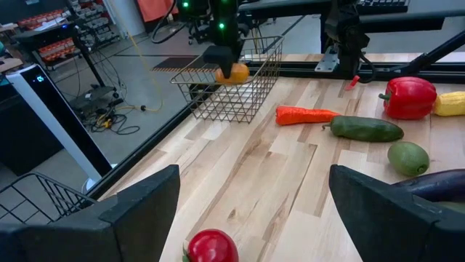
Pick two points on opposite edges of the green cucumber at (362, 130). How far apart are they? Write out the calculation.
Actual span ≈ 4.6 cm
Opposite edges: (362, 141), (364, 117)
Span in the image = sqrt((364 - 362)^2 + (141 - 117)^2) = 24 px
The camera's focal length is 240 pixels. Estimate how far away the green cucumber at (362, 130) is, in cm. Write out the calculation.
Distance from the camera = focal length * actual span / span in the image = 240 * 4.6 / 24 = 46.0 cm
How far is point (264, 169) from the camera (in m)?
0.44
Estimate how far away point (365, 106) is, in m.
0.53
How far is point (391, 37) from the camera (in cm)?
84.0
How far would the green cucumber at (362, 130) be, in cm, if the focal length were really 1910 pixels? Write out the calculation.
Distance from the camera = focal length * actual span / span in the image = 1910 * 4.6 / 24 = 366.1 cm
